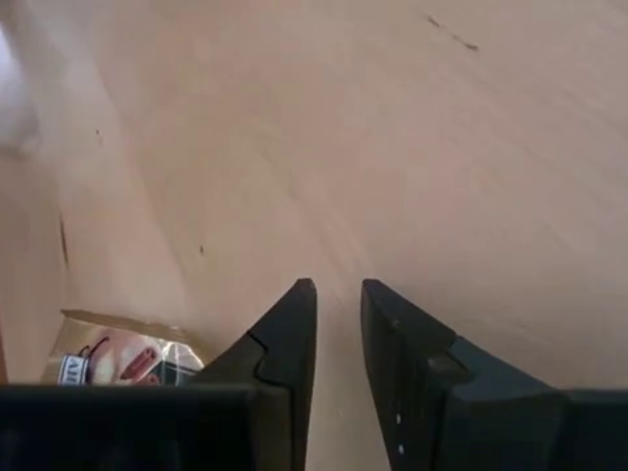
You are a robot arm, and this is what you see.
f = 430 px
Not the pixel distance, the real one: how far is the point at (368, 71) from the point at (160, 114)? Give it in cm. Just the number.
9.1

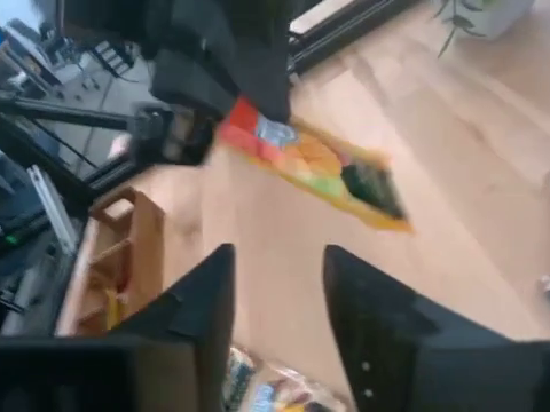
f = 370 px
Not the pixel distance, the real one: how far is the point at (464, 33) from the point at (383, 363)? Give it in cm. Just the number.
43.8

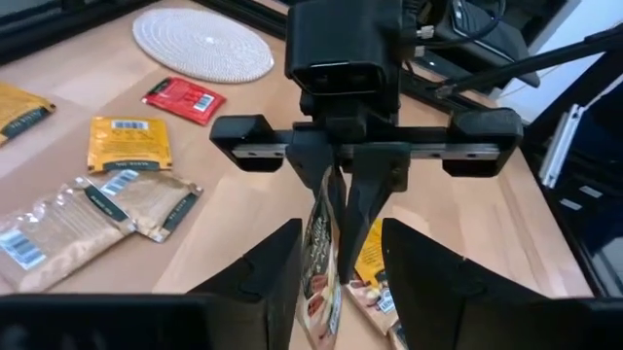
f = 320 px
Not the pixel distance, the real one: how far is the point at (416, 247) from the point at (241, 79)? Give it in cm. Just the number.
40.6

